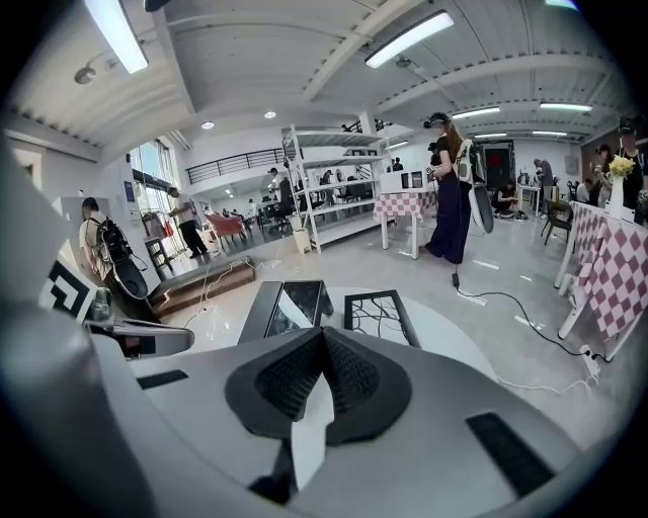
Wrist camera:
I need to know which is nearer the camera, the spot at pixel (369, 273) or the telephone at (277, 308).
The telephone at (277, 308).
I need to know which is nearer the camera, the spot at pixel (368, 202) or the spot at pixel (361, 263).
The spot at pixel (361, 263).
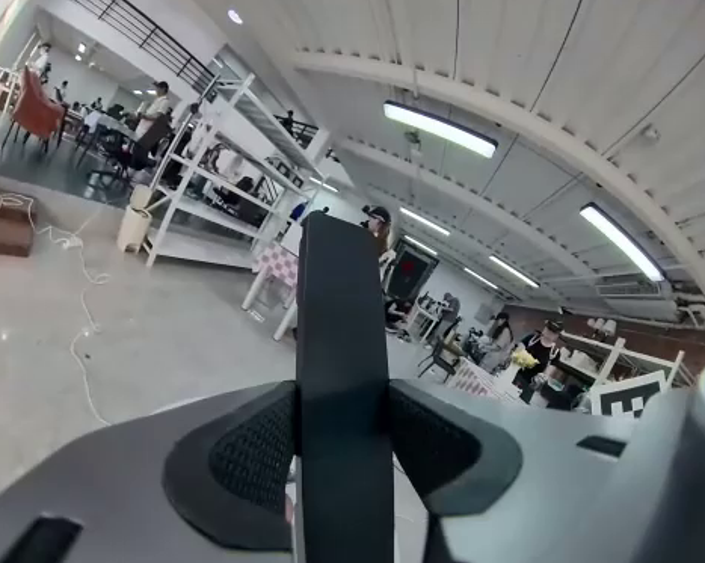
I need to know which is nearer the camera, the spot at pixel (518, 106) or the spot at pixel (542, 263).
The spot at pixel (518, 106).
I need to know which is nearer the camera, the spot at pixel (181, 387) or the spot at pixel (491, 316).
The spot at pixel (181, 387).
